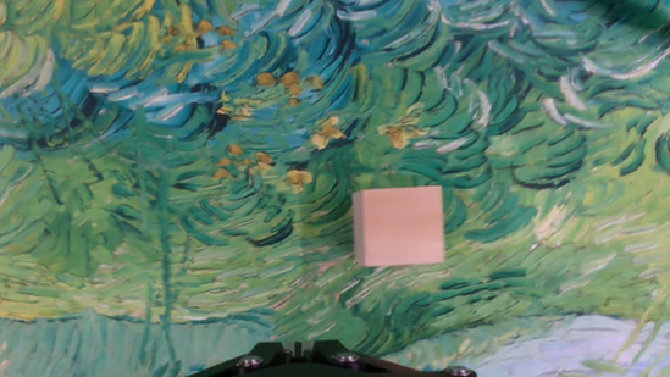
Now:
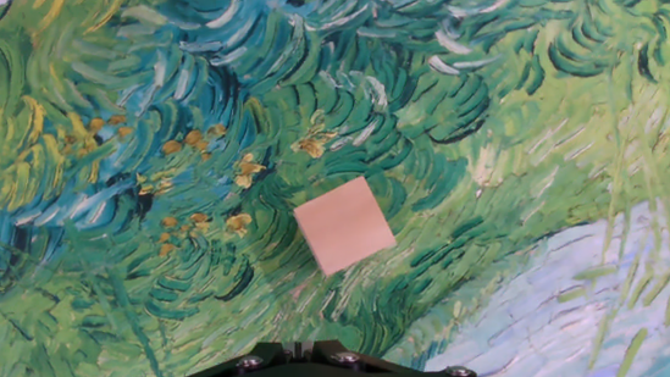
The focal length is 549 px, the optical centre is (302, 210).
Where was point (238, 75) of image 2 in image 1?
[357, 36]
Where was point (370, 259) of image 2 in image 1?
[406, 265]
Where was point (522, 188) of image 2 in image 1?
[575, 260]
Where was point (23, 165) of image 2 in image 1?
[119, 36]
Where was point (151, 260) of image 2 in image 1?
[203, 179]
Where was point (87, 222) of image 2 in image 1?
[158, 117]
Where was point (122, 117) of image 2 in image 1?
[231, 31]
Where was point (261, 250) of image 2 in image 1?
[308, 213]
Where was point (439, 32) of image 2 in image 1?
[565, 78]
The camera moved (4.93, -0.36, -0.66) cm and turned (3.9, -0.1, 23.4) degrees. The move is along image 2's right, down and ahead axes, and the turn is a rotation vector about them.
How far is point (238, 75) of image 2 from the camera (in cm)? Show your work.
Same point in image 1: (357, 36)
Lens distortion: small
Without the rotation = (357, 36) rotated by (-3.9, 0.1, -23.4) degrees = (292, 68)
Parallax in x = 292 - 238 = 54 px
Pixels from centre = 292 - 302 = -10 px
Depth = (focal length × move right - pixels from centre × move ahead) / parallax = (549 × 4.93 - (-10) × (-0.66)) / 54 = (2706.57 - 6.6) / 54 = 2699.97 / 54 = 50.0 cm
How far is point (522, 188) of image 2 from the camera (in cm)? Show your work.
Same point in image 1: (575, 260)
Lens distortion: small
Without the rotation = (575, 260) rotated by (-3.9, 0.1, -23.4) degrees = (582, 183)
Parallax in x = 582 - 522 = 60 px
Pixels from centre = 582 - 302 = 280 px
Depth = (focal length × move right - pixels from centre × move ahead) / parallax = (549 × 4.93 - 280 × (-0.66)) / 60 = (2706.57 - (-184.8)) / 60 = 2891.37 / 60 = 48.2 cm
